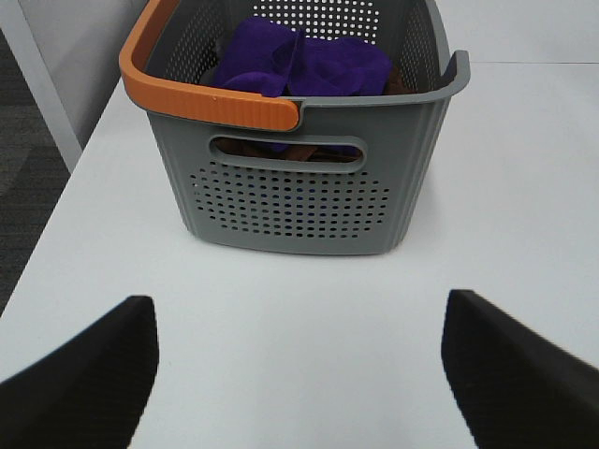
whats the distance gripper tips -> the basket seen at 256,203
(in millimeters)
~293 mm
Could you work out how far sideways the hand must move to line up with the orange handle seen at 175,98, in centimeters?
8.4 cm left
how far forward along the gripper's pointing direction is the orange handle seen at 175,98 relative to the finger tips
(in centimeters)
~23.3 cm
